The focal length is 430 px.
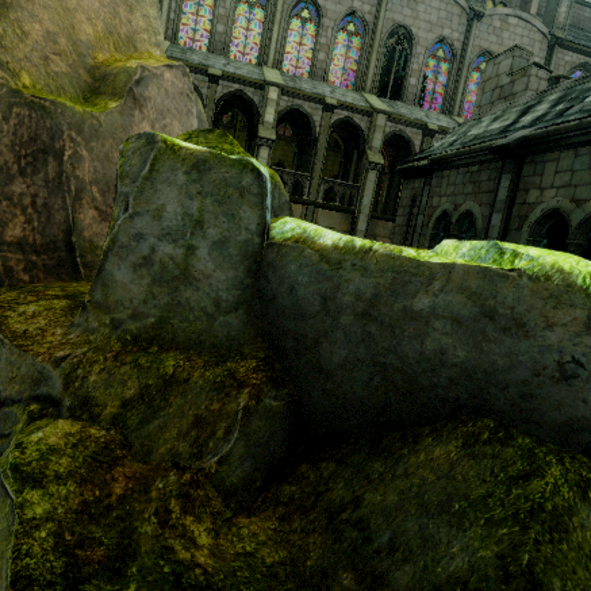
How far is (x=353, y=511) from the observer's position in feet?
5.89

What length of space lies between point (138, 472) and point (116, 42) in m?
5.02

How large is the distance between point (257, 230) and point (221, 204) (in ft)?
0.81

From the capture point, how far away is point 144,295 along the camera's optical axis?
7.48 ft

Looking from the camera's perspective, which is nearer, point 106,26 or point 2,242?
point 2,242

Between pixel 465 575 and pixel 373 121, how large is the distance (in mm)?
24517

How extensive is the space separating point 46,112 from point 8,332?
2.16 metres

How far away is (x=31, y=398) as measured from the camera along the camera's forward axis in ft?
6.82

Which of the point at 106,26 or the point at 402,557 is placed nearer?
the point at 402,557

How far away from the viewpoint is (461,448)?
5.65 ft

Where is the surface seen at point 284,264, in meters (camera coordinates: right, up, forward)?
(-0.06, 0.17, 2.31)

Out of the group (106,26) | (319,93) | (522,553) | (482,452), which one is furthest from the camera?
(319,93)

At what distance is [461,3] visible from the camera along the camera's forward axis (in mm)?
26487

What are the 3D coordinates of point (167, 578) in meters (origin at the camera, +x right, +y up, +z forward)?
(-0.44, -0.96, 1.48)

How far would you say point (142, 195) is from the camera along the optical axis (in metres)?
2.34

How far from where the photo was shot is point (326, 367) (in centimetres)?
214

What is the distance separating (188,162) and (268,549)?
194 centimetres

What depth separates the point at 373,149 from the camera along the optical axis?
2345 centimetres

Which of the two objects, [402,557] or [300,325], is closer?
[402,557]

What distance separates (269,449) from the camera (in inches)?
82.4

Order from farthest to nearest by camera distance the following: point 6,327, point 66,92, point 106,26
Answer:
point 106,26 > point 66,92 > point 6,327

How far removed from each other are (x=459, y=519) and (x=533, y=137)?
9.79m

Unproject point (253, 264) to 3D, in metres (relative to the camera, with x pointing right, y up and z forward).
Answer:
(-0.24, 0.18, 2.39)
